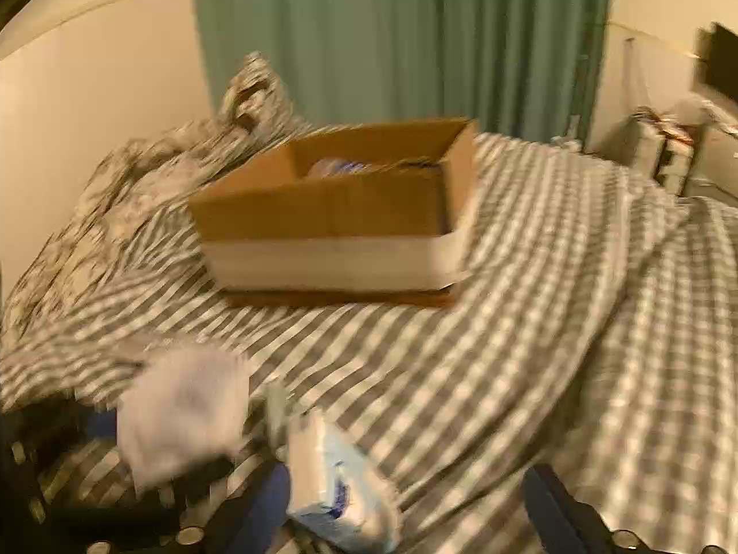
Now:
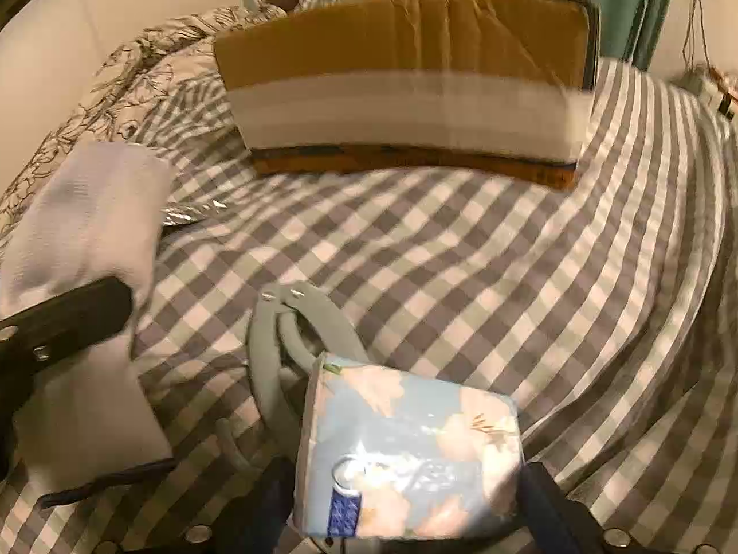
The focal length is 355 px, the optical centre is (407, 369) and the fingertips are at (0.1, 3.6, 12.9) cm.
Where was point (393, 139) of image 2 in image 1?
[318, 286]
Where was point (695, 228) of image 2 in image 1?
[574, 309]
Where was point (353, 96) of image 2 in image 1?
[287, 256]
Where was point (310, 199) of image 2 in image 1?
[265, 339]
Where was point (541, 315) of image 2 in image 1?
[416, 412]
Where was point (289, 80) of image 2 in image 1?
[241, 242]
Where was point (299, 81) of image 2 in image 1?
[250, 244]
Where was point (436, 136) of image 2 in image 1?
[345, 283]
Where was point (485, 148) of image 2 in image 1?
[380, 288]
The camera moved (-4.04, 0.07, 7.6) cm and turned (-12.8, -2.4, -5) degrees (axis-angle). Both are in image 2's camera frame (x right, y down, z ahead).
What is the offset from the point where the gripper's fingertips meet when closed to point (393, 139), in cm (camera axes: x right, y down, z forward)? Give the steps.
In image 1: (318, 286)
Lens distortion: large, but it has little effect on this depth
With the camera's turn undone = (318, 286) rotated by (12.8, 2.4, 5) degrees = (339, 190)
Shift in x = 339 - 393 = -54 px
Pixels from centre = 339 - 407 = -68 px
Depth = (focal length × move right - pixels from centre × move ahead) / shift = (355 × (-4.04) - (-68) × 7.6) / (-54) = (-1434.2 - (-516.8)) / (-54) = -917.4 / (-54) = 17.0 cm
Right of the camera ≈ -0.8 cm
Down from the camera ≈ -13.1 cm
Offset = (right, down, depth) - fingertips = (-0.8, -13.1, 17.0) - (0.1, 3.6, 12.9) = (-0.9, -16.7, 4.1) cm
Would the fingertips close on that exact spot? no
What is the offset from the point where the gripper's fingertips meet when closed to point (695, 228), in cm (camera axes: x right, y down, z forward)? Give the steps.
In image 1: (574, 309)
Lens distortion: too large to triangulate
Estimated depth ≈ 16.5 cm
Right of the camera ≈ 19.5 cm
Down from the camera ≈ -9.6 cm
Offset = (right, down, depth) - fingertips = (19.5, -9.6, 16.5) - (0.1, 3.6, 12.9) = (19.4, -13.2, 3.6) cm
Would the fingertips close on that exact spot? no
